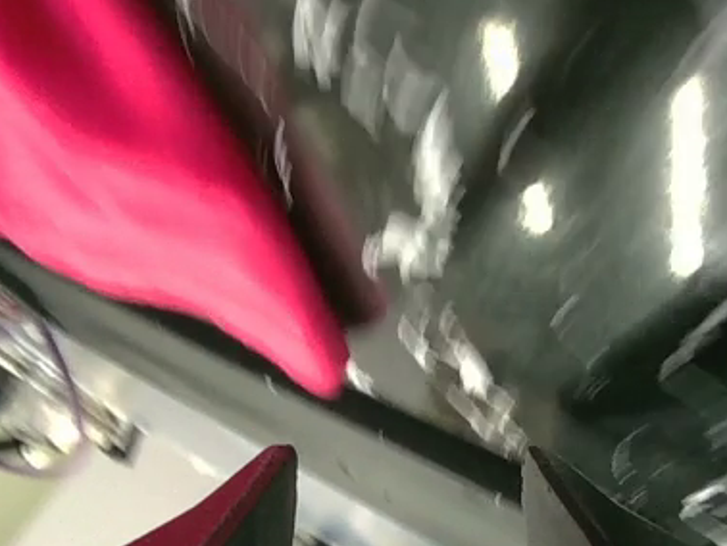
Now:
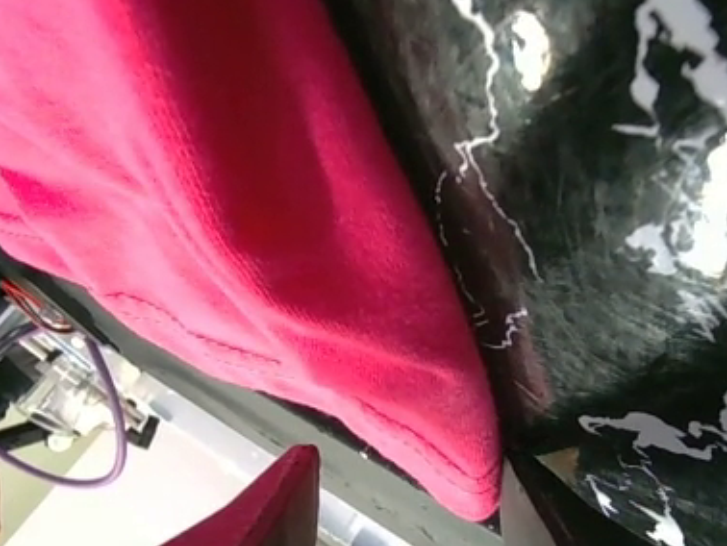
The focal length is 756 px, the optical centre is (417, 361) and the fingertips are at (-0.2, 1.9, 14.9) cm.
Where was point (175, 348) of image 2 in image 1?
[72, 274]
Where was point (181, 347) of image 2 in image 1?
[74, 268]
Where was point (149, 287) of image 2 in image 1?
[25, 196]
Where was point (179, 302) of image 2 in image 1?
[50, 205]
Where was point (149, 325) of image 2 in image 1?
[42, 246]
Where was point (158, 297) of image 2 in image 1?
[35, 204]
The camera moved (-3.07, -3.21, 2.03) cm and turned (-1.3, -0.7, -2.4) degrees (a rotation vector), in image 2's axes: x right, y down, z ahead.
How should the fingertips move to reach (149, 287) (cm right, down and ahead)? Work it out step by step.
In image 1: (25, 196)
Lens distortion: small
With the camera's turn undone = (25, 196) rotated by (1.3, 0.7, 2.4) degrees = (42, 163)
Shift in y = 163 − 287 = -124 px
Pixels from centre = 163 − 361 = -198 px
Depth = (focal length × move down − pixels from centre × move ahead) / shift = (756 × (-3.21) − (-198) × 2.03) / (-124) = (-2426.76 − (-401.94)) / (-124) = -2024.82 / (-124) = 16.3 cm
Right of the camera = (x − centre x) × depth / focal length = (149 − 417) × 16.3 / 756 = -5.8 cm
Down from the camera = (y − centre y) × depth / focal length = (287 − 361) × 16.3 / 756 = -1.6 cm
From the fingertips = (right, down, depth) − fingertips = (-5.8, -1.6, 16.3) − (-0.2, 1.9, 14.9) = (-5.6, -3.5, 1.4) cm
If I closed now, would that point be between the fingertips? no
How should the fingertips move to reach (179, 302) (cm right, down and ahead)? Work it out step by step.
In image 1: (50, 205)
Lens distortion: small
With the camera's turn undone = (50, 205) rotated by (1.3, 0.7, 2.4) degrees = (67, 173)
Shift in y = 173 − 302 = -129 px
Pixels from centre = 173 − 361 = -188 px
Depth = (focal length × move down − pixels from centre × move ahead) / shift = (756 × (-3.21) − (-188) × 2.03) / (-129) = (-2426.76 − (-381.64)) / (-129) = -2045.12 / (-129) = 15.9 cm
Right of the camera = (x − centre x) × depth / focal length = (179 − 417) × 15.9 / 756 = -5.0 cm
Down from the camera = (y − centre y) × depth / focal length = (302 − 361) × 15.9 / 756 = -1.2 cm
From the fingertips = (right, down, depth) − fingertips = (-5.0, -1.2, 15.9) − (-0.2, 1.9, 14.9) = (-4.8, -3.1, 1.0) cm
If I closed now, would that point be between the fingertips? no
